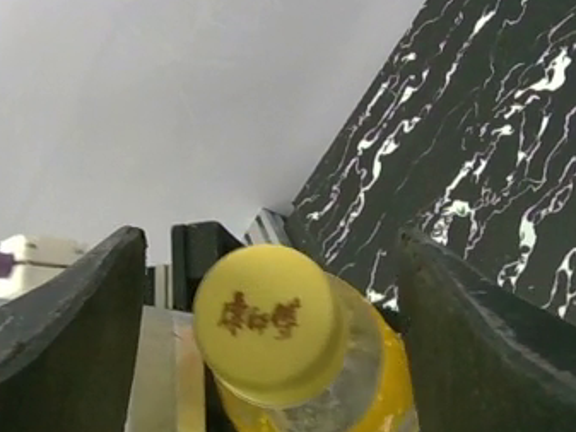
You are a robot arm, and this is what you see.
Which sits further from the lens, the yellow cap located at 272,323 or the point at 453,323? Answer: the yellow cap located at 272,323
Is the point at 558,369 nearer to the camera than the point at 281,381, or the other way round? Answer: the point at 558,369
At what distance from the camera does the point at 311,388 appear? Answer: 13.9 cm
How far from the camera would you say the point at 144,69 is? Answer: 74.7 cm
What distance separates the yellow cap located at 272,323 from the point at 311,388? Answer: 1.6 cm
